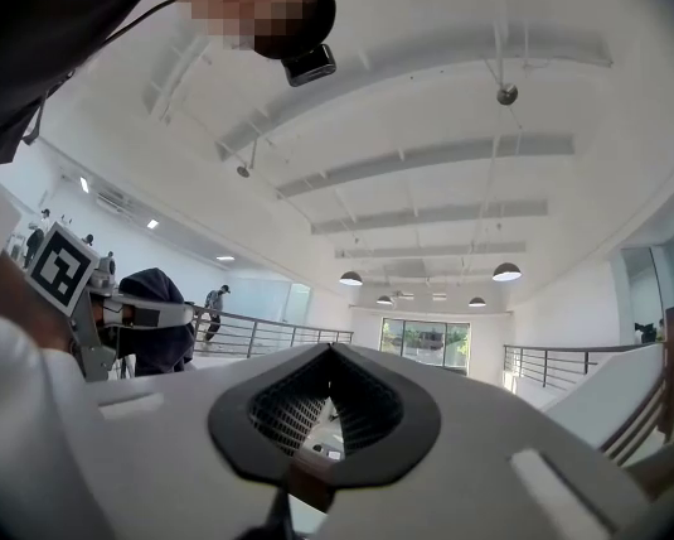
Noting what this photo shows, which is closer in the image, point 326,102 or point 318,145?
point 326,102

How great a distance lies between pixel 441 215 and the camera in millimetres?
3207

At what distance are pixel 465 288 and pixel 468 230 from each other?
9.223 ft

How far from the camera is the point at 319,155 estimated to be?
8.473 ft

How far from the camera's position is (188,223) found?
2.382 m

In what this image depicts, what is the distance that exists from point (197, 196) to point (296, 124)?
74.76 inches

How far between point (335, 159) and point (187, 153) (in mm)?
2336

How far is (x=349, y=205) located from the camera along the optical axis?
11.866 feet

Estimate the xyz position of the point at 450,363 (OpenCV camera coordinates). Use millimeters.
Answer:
(3643, 3053, 5418)

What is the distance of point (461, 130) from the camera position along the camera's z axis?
5.748ft

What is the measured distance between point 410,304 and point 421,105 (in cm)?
565.3

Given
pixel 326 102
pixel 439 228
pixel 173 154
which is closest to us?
pixel 326 102

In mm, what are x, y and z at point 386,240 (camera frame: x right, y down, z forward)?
(1175, -702, 4478)

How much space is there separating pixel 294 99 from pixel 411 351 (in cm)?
711.1

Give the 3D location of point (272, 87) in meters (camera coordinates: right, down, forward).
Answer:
(-0.707, -2.009, 1.558)

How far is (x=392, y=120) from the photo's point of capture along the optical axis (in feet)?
6.113

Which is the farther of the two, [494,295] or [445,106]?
[494,295]

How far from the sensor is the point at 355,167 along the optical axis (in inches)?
106.85

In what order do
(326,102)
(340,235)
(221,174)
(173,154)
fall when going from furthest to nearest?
(340,235) > (221,174) > (173,154) > (326,102)

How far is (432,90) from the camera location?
1.397 m

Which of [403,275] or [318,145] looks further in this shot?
[403,275]

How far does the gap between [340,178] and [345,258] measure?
2917mm

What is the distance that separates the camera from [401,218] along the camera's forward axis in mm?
3577
